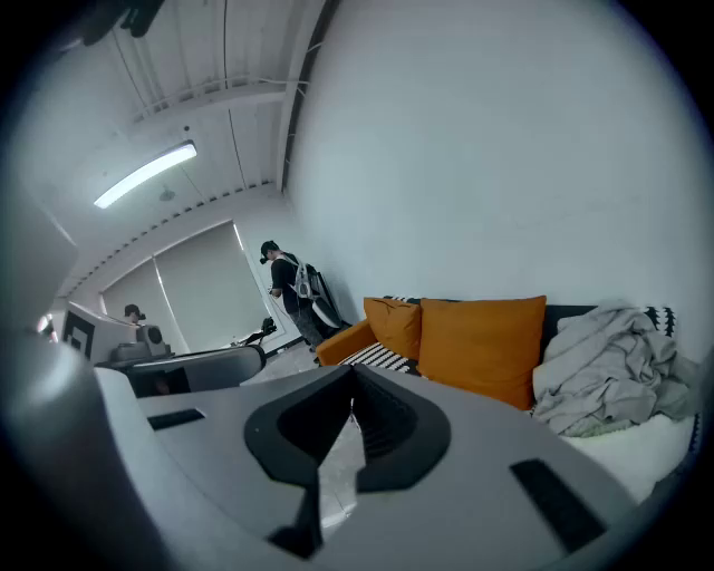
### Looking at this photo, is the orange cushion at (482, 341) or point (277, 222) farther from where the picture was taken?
point (277, 222)

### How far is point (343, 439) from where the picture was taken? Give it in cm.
85.9

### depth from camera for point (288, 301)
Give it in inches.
73.2

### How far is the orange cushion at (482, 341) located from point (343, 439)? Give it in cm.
103.8

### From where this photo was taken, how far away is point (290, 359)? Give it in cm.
235.6

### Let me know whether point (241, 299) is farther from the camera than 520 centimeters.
No.

